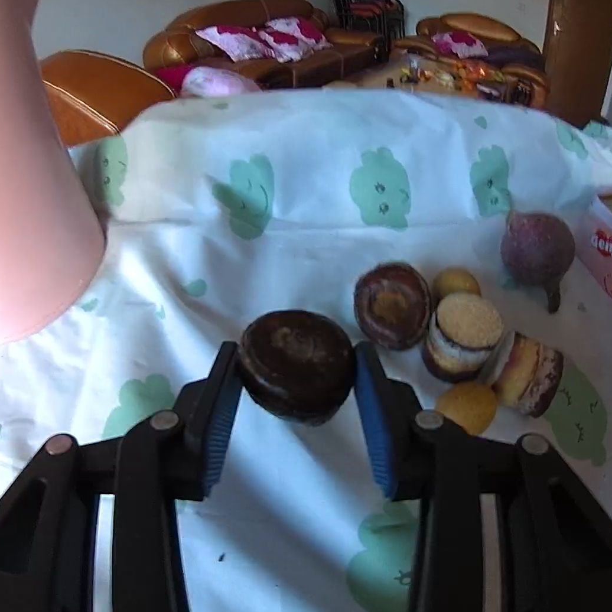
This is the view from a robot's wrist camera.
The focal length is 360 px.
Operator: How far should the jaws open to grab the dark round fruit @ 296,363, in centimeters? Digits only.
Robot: 4
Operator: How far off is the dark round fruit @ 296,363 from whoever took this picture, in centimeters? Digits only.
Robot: 10
